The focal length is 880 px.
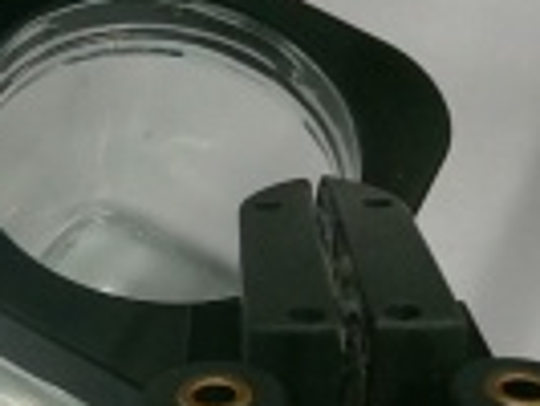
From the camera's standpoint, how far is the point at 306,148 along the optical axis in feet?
0.499

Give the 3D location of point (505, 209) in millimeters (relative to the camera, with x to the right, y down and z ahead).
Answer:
(64, 2, 242)

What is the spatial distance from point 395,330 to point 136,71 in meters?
0.086

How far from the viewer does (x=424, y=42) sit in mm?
276

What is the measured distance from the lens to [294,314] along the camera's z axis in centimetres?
8.7

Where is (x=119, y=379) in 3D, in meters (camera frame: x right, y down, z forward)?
(-0.016, 0.019, 0.094)

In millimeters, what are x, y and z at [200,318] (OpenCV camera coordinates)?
(-7, 12, 94)

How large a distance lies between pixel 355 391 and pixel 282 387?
0.012 metres

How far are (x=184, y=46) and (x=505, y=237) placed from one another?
0.395 feet

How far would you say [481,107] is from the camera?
0.867ft

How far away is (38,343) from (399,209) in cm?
4.8

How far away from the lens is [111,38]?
147 mm

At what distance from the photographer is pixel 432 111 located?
13.8 centimetres

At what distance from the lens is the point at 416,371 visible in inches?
3.32

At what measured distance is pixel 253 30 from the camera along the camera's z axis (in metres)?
0.146

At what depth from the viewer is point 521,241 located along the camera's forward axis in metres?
0.237

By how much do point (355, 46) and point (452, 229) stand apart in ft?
0.329
